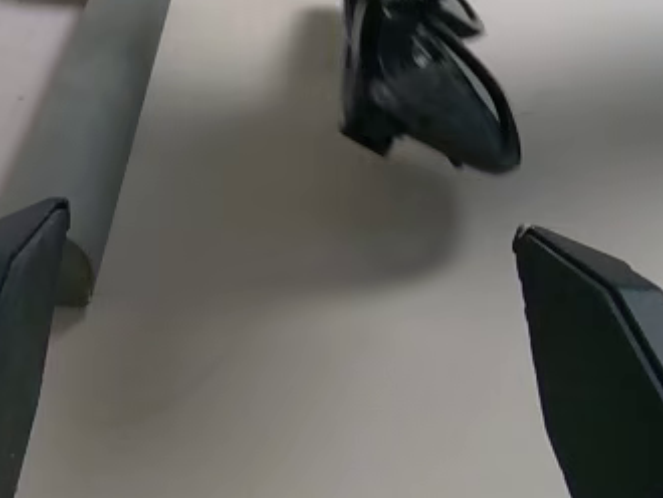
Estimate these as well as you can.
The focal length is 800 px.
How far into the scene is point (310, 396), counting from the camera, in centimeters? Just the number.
18.4
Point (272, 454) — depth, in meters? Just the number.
0.173
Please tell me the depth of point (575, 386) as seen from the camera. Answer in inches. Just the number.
4.3
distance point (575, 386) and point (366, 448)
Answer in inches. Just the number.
3.0
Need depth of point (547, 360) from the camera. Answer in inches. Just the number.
4.7
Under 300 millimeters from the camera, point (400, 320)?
Yes
